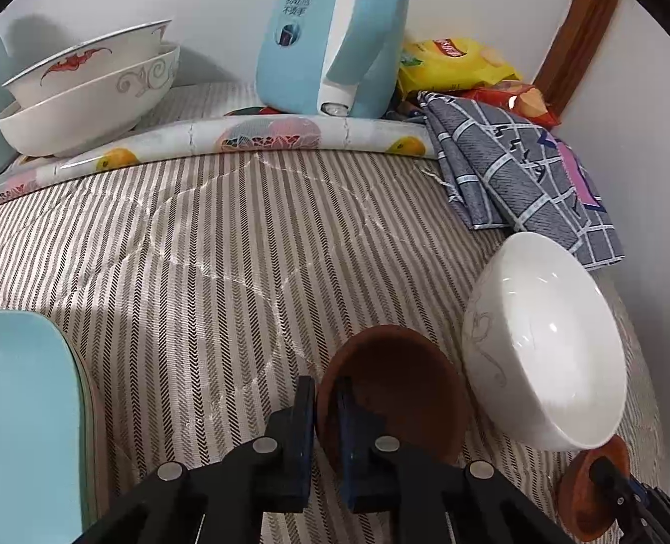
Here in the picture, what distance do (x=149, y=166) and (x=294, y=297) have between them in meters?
0.164

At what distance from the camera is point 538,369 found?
0.512 feet

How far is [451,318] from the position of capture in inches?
7.05

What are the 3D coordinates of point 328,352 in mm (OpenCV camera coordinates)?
(-3, 40, 149)

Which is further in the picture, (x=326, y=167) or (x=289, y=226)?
(x=326, y=167)

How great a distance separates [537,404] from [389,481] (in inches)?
2.71

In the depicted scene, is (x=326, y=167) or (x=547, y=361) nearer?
(x=547, y=361)

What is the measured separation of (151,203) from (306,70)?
0.172m

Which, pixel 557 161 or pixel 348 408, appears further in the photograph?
pixel 557 161

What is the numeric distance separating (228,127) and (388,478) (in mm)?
237

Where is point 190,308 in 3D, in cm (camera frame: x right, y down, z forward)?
(-7.5, 1.7, 14.6)

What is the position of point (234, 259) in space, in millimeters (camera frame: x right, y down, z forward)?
(-57, -8, 169)

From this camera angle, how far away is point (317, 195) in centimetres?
21.5

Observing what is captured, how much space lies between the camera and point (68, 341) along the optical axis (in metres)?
0.086

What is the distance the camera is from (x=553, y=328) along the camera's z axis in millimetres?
159

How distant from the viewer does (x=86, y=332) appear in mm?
122

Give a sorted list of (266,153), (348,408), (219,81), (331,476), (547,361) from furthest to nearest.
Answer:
(219,81)
(266,153)
(547,361)
(331,476)
(348,408)

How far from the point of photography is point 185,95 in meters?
0.285

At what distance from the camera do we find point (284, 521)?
9.7cm

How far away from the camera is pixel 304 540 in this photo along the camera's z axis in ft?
0.307

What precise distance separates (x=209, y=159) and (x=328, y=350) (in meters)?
0.175

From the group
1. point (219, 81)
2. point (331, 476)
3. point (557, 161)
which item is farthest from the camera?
point (219, 81)

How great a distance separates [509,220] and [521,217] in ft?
0.056
